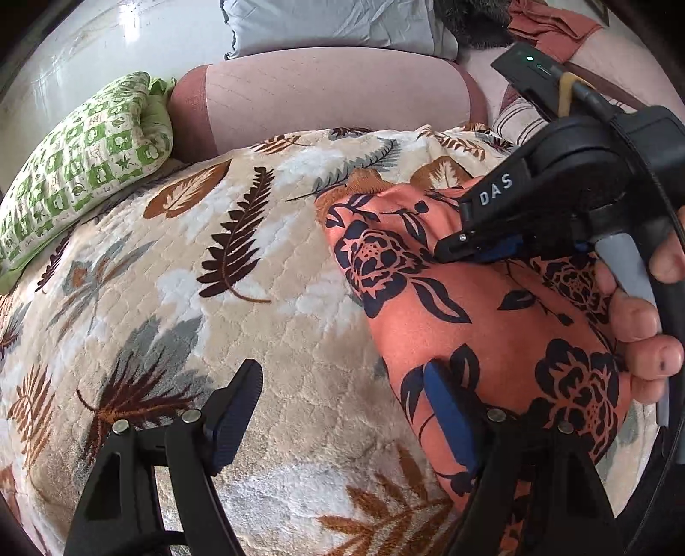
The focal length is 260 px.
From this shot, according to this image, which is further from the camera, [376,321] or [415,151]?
[415,151]

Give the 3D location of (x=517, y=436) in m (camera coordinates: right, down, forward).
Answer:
(0.054, 0.044, 0.059)

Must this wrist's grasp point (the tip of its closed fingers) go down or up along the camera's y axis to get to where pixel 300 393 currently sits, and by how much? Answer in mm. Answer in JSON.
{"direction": "down", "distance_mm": 25}

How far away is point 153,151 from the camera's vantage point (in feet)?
0.951

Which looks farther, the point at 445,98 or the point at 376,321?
the point at 445,98

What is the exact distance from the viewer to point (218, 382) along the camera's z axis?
0.150m

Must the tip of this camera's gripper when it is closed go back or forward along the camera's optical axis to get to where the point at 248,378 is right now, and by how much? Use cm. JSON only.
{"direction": "back", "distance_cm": 3.3}

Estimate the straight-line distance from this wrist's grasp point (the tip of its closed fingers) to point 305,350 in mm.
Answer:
45

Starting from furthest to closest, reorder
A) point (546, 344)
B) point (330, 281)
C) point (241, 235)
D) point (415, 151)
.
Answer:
point (415, 151)
point (241, 235)
point (330, 281)
point (546, 344)

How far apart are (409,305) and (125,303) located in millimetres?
246

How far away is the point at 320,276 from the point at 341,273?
1.7cm

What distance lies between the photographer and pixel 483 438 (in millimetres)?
62

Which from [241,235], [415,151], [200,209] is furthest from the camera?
[415,151]

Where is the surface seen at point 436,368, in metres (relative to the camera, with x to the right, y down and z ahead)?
(0.040, 0.032, 0.102)

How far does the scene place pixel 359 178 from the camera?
204mm

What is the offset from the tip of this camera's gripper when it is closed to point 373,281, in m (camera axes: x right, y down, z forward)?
(0.018, -0.041, 0.015)

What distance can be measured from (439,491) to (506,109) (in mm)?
865

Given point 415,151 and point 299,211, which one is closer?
point 299,211

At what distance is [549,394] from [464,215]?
0.310 feet

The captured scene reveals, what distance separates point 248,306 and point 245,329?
0.021 m

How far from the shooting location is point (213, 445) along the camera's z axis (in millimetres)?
63

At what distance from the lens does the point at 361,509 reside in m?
0.100

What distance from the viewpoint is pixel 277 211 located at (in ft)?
0.876

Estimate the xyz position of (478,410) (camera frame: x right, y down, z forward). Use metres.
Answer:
(0.047, 0.040, 0.074)

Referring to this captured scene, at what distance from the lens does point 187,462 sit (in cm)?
5.1

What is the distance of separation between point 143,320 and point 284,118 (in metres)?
0.448

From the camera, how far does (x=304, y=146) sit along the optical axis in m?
0.388
